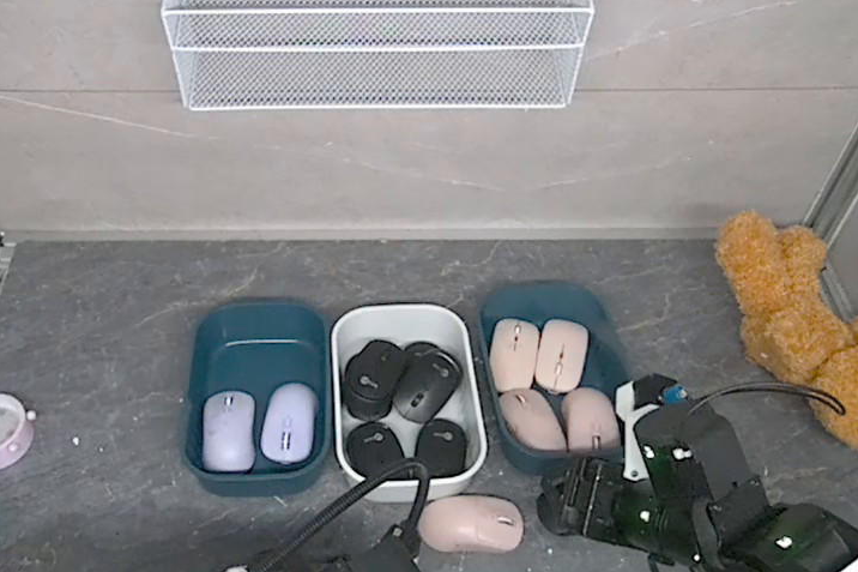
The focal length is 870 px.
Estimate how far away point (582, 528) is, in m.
0.715
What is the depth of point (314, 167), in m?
1.187
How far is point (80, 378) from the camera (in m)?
1.081
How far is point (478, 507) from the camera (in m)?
0.935
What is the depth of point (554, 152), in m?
1.165
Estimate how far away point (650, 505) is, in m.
0.688
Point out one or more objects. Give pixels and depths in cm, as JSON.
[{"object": "pink mouse", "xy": [525, 413], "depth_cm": 100.4}, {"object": "white wire mesh basket", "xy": [252, 38], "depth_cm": 90.2}]
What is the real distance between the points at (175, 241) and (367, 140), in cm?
30.8
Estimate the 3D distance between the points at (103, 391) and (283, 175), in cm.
37.2
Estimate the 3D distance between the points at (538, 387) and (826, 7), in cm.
54.7
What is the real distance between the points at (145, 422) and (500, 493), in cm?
42.2
